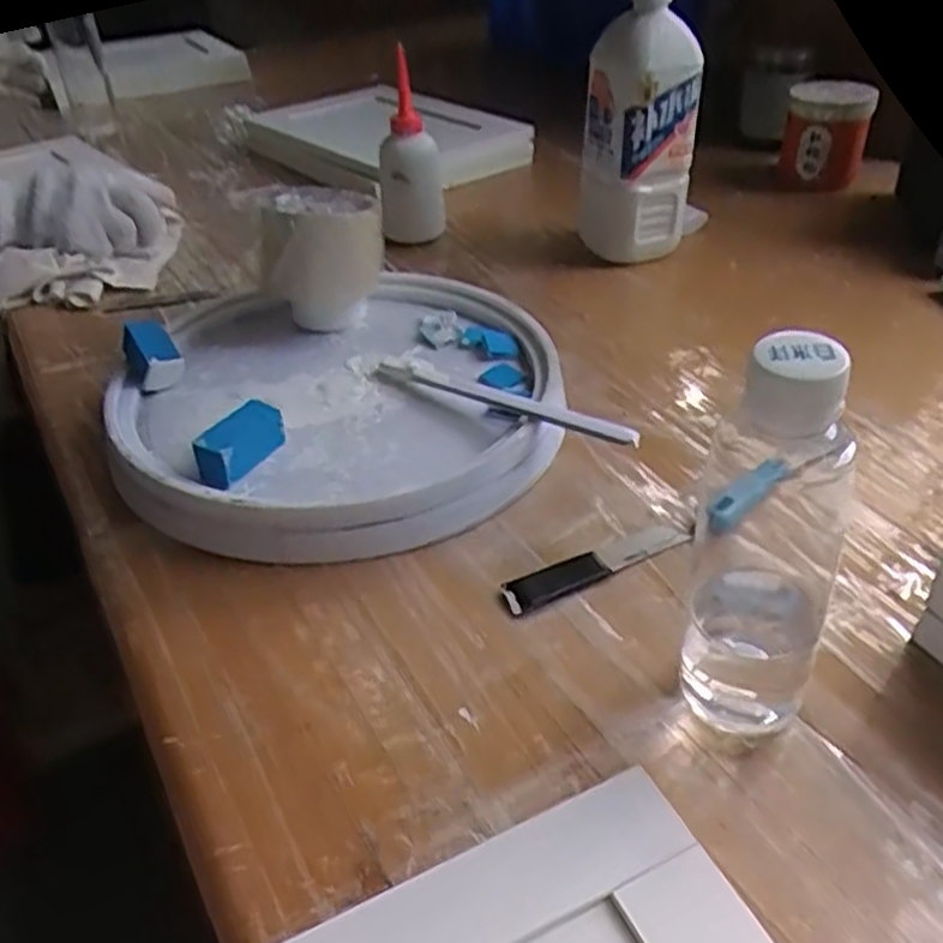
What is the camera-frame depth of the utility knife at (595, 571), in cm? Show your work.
Edge pixels: (504, 602), (691, 529)
Physical span across the view ≈ 11.0 cm
Span in pixels = sqrt((691 - 504)^2 + (602 - 529)^2) = 201 px
Focal length ≈ 860 px
Distance = focal length * physical span / span in pixels = 860 * 11.0 / 201 = 47.1 cm
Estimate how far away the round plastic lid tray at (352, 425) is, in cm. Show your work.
Edge pixels: (105, 454), (564, 385)
Physical span across the view ≈ 30.5 cm
Span in pixels = sqrt((564 - 105)^2 + (454 - 385)^2) = 464 px
Distance = focal length * physical span / span in pixels = 860 * 30.5 / 464 = 56.5 cm
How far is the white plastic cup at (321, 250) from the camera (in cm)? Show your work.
Edge pixels: (321, 187), (321, 333)
Physical span across the view ≈ 10.6 cm
Span in pixels = 333 - 187 = 146 px
Distance = focal length * physical span / span in pixels = 860 * 10.6 / 146 = 62.4 cm
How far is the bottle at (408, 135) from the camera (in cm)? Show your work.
Edge pixels: (399, 41), (414, 245)
Physical span across the view ≈ 18.8 cm
Span in pixels = sqrt((414 - 399)^2 + (245 - 41)^2) = 205 px
Distance = focal length * physical span / span in pixels = 860 * 18.8 / 205 = 78.9 cm
